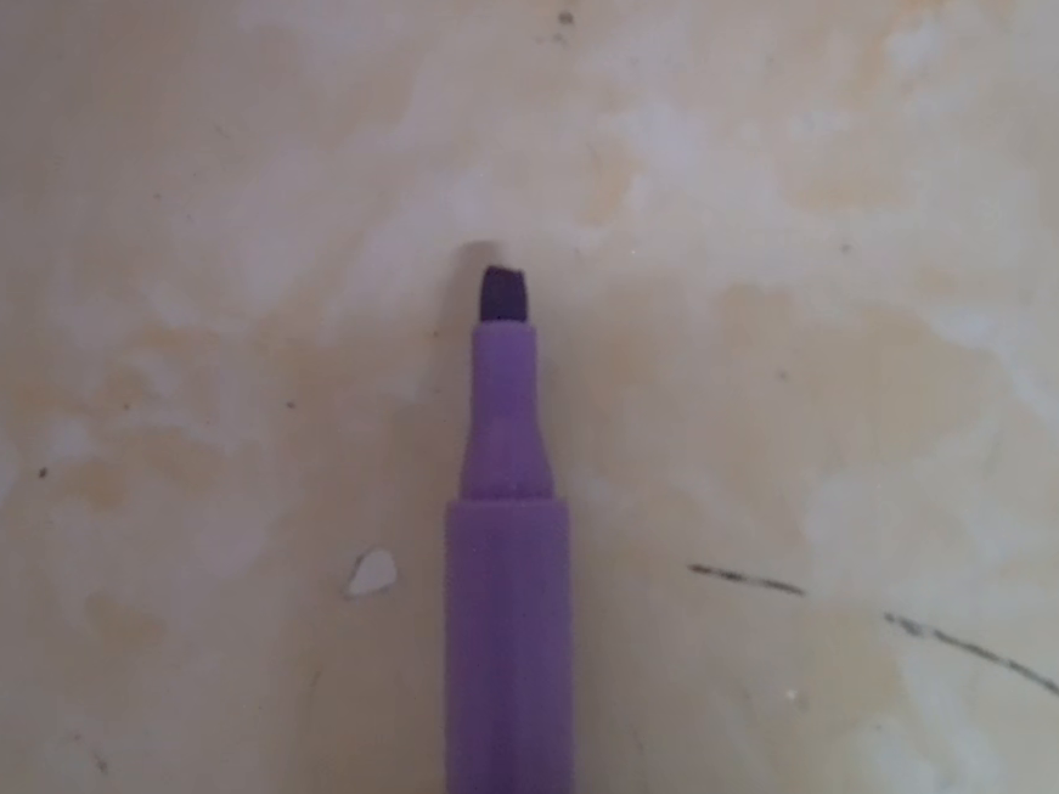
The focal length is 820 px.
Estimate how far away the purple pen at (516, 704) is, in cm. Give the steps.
Real size ≈ 1.3 cm
Edge pixels: (446, 704), (572, 704)
Size in the image = 572 − 446 = 126 px
Depth = focal length × real size ÷ size in the image = 820 × 1.3 ÷ 126 = 8.5 cm
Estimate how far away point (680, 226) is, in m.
0.102
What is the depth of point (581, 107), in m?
0.104
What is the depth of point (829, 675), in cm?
9.9
